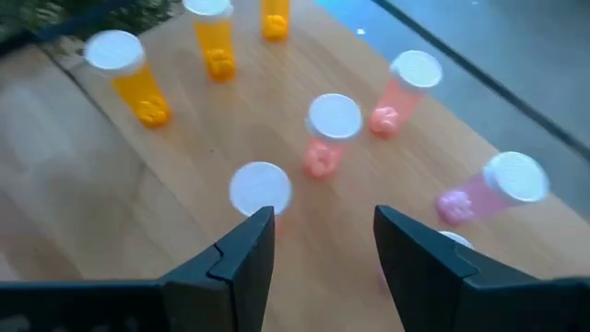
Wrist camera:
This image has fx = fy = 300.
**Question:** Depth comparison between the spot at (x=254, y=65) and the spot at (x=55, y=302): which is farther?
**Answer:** The spot at (x=254, y=65) lies farther out.

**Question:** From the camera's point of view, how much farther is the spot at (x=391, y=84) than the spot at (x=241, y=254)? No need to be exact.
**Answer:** Around 11 cm, I think.

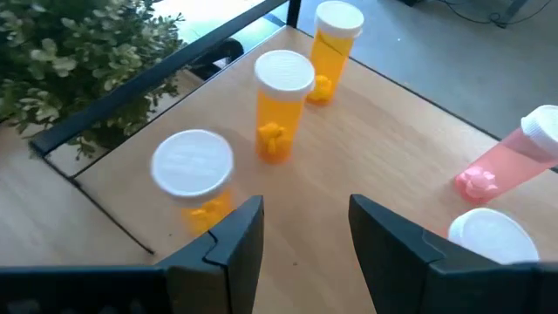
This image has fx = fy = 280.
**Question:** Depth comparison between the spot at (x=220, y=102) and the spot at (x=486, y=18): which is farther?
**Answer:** The spot at (x=486, y=18) lies farther out.

